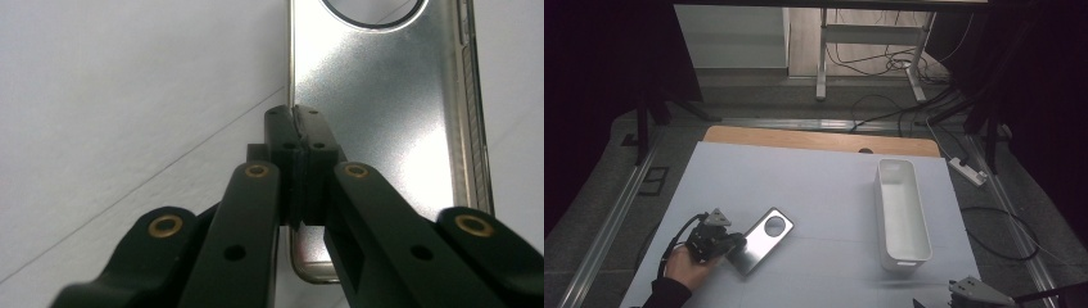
[request] Say the depth of the metal plate at (x=397, y=109).
A. 0.04 m
B. 0.13 m
C. 0.09 m
D. 0.06 m
[reply] B
[request] Say the depth of the surface at (x=125, y=13).
A. 0.38 m
B. 0.09 m
C. 0.23 m
D. 0.15 m
[reply] D
[request] Say the depth of the surface at (x=463, y=216).
A. 0.02 m
B. 0.07 m
C. 0.01 m
D. 0.04 m
[reply] B
